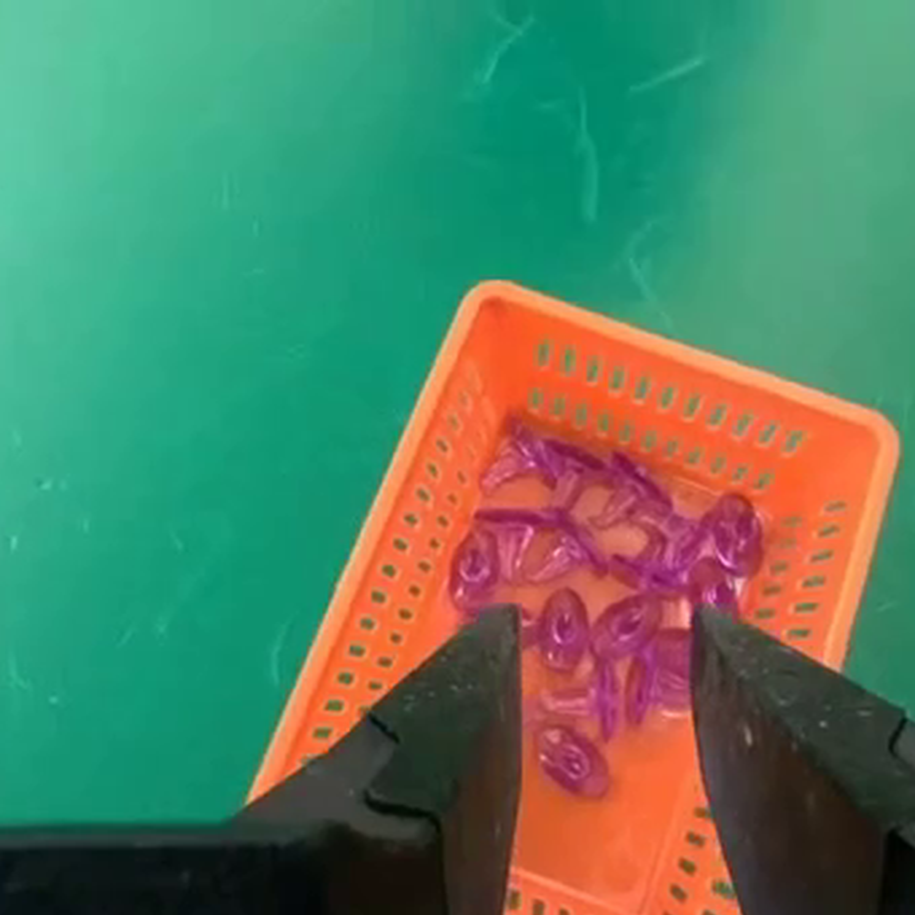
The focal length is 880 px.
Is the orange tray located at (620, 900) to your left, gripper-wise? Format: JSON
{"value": false}
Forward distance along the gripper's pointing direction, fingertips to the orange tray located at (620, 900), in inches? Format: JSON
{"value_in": 3.4}
